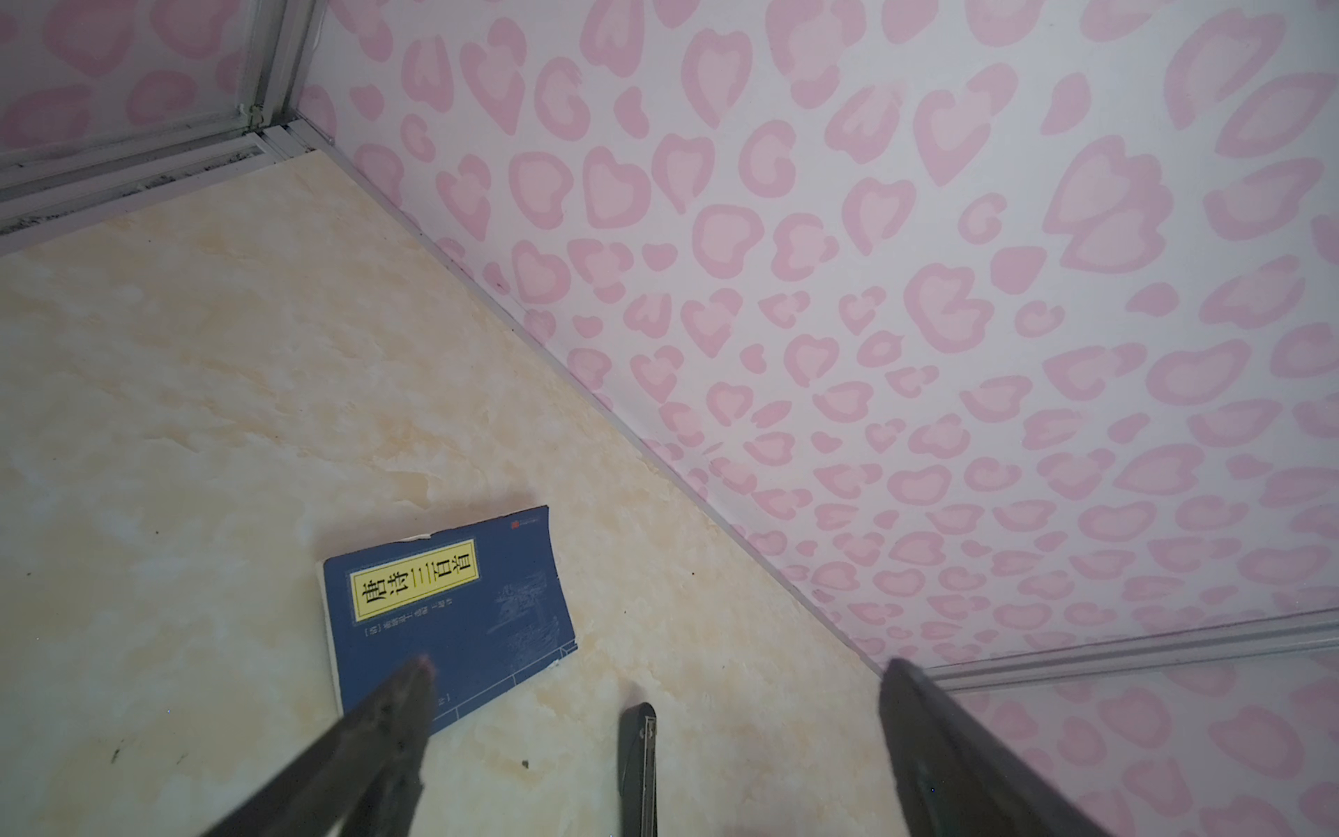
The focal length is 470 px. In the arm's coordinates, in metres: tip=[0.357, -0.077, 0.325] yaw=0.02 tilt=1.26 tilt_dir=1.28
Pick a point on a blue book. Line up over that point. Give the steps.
Blue book: at (450, 615)
Spot straight below the gripper: (264, 774)
Error right in the picture: about 0.077 m
Error up in the picture: about 0.095 m
Picture right, in the arm's axes = (cos(yaw), sin(yaw)) = (cos(0.02), sin(0.02)) = (1.000, 0.020)
Picture up, in the arm's axes = (-sin(yaw), cos(yaw)) = (-0.020, 1.000)
Move = error right * picture right + error up * picture up = 0.077 * (1.000, 0.020) + 0.095 * (-0.020, 1.000) = (0.075, 0.097) m
Goal = tip + move = (0.357, -0.077) + (0.075, 0.097) = (0.432, 0.020) m
Length of the move = sqrt(0.075^2 + 0.097^2) = 0.123 m
Lined up to begin with (within 0.02 m)? 0.123 >= 0.02, so no
